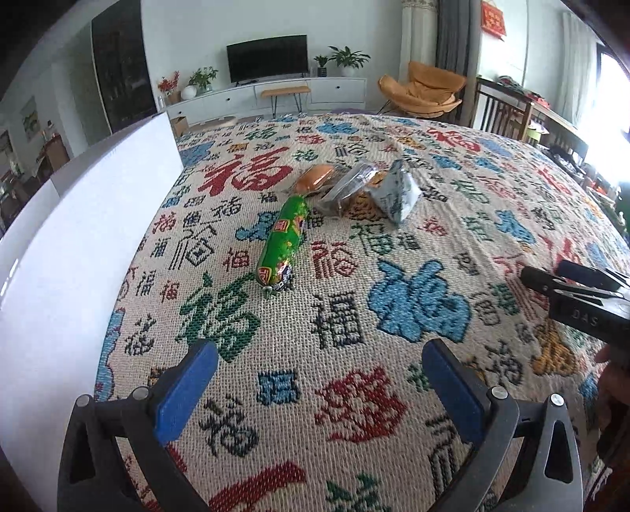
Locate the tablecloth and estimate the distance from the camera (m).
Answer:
(354, 315), 0.151 m

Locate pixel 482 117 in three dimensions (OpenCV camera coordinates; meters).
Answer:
(1.556, -1.456, 1.557)

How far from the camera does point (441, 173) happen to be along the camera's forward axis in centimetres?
27.1

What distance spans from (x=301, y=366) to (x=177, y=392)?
0.247 feet

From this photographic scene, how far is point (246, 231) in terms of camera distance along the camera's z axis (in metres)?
0.20

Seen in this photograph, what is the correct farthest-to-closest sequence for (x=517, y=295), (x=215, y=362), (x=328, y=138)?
(x=328, y=138) > (x=517, y=295) > (x=215, y=362)

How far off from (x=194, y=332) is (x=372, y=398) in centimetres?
11.8

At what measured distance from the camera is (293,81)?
1.94 m

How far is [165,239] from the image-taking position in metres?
0.20

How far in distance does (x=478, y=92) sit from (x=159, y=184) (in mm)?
2611

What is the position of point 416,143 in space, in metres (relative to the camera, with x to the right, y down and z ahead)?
(0.161, -0.212, 0.339)

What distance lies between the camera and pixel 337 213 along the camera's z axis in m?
0.21

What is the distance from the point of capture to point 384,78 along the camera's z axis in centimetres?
148.5

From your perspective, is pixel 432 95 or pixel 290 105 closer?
pixel 432 95

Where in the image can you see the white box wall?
[71,244]

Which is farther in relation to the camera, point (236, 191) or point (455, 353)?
point (236, 191)

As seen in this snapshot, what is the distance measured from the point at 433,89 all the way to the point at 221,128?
209.5 centimetres

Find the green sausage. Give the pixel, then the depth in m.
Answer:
(282,240), 0.163 m

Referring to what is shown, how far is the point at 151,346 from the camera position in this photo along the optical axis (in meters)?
0.14

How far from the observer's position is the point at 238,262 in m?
0.18
